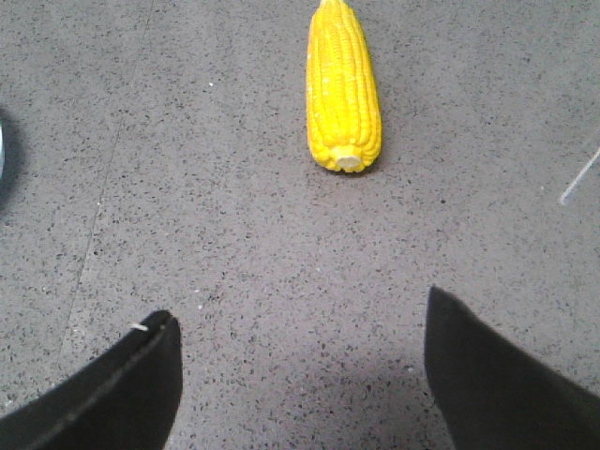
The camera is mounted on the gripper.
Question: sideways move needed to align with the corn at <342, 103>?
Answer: Roughly 2.6 centimeters to the right.

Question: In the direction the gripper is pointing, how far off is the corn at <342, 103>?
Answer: 21.9 centimeters from the fingertips.

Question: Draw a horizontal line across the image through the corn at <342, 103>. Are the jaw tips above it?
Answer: No.

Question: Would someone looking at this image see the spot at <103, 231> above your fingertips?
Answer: Yes.

